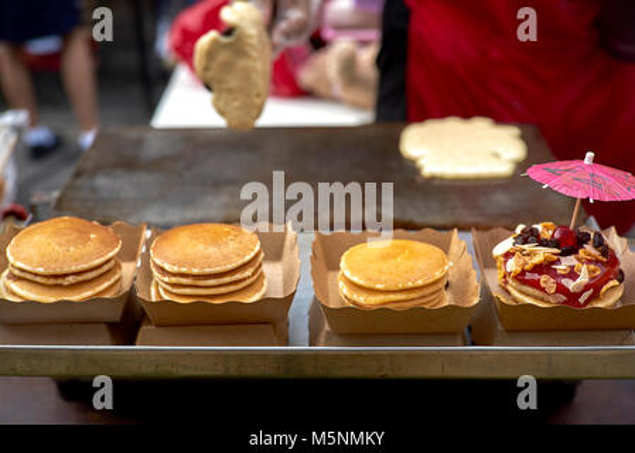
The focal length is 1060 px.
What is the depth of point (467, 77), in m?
1.362
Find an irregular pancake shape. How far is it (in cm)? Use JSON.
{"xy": [463, 147], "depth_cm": 125.7}
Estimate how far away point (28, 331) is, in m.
0.832
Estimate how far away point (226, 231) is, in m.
0.867
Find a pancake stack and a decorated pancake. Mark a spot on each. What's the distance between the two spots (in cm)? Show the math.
Pancake stack: at (207, 265), depth ~ 82.0 cm
Decorated pancake: at (559, 266), depth ~ 82.6 cm
Gap across the image ~ 27.5 cm
Depth gap = 82.6 - 82.0 = 0.6 cm
Distance = sqrt(gap across the image**2 + depth gap**2) = sqrt(27.5**2 + 0.6**2) = 27.5 cm
